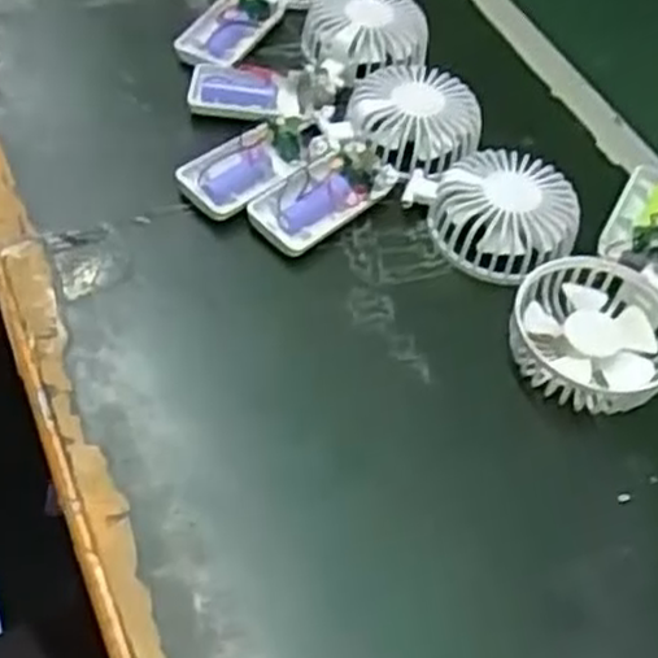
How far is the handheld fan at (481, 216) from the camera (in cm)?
57.7
